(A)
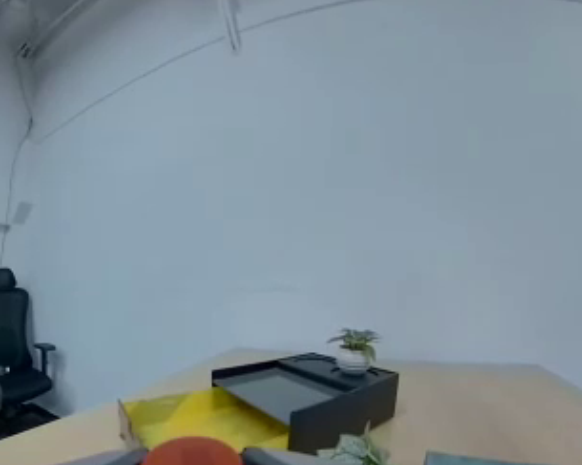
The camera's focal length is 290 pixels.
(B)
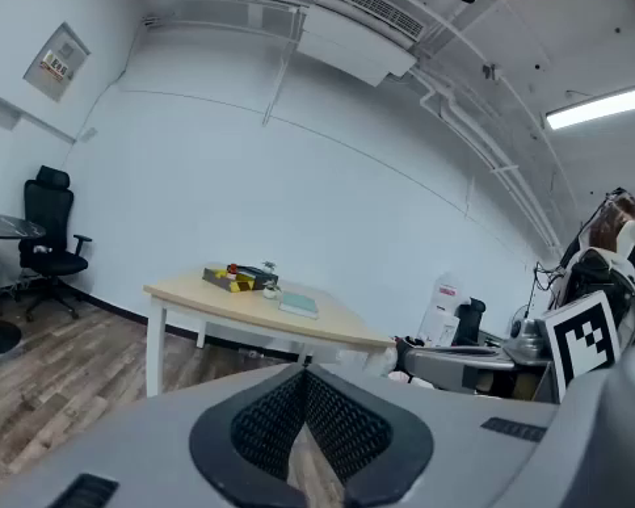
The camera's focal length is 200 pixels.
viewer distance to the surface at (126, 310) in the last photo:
1.33 m
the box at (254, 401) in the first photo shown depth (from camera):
0.36 m
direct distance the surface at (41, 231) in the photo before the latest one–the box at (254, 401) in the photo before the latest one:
1.97 m
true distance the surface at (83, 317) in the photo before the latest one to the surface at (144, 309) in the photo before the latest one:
0.49 m
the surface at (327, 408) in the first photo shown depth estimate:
0.34 m
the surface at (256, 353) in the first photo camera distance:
0.93 m
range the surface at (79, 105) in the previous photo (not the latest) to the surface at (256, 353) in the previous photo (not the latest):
1.89 m
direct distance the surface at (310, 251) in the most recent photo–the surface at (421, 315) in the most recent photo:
1.60 m
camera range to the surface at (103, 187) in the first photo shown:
1.35 m
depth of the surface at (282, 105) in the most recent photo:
1.63 m
